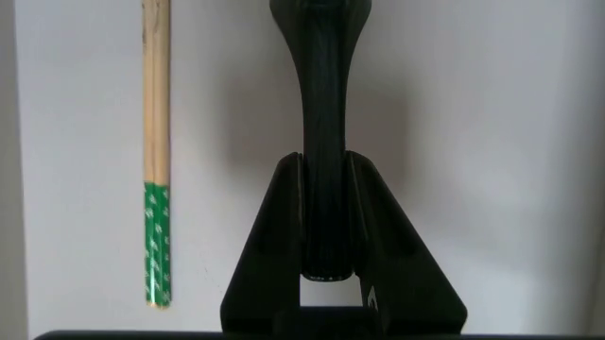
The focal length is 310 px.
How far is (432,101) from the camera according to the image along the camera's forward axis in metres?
0.162

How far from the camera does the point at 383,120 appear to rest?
0.164 m

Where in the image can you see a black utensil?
[321,104]

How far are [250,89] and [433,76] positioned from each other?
0.315 feet

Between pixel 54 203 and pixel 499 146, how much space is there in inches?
9.94

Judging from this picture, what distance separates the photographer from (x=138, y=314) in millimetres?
184

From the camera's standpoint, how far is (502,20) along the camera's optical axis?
0.516 feet

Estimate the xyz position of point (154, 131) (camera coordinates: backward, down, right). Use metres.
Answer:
(-0.169, -0.020, -0.080)

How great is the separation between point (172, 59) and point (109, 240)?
0.363 feet

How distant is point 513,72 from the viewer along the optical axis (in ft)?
0.521

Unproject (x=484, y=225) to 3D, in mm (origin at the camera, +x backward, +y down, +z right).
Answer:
(-166, 31, 99)

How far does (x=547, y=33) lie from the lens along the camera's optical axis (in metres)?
0.157

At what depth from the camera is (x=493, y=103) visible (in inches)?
6.32

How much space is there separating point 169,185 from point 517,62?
0.645 feet

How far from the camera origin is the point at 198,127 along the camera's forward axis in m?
0.169
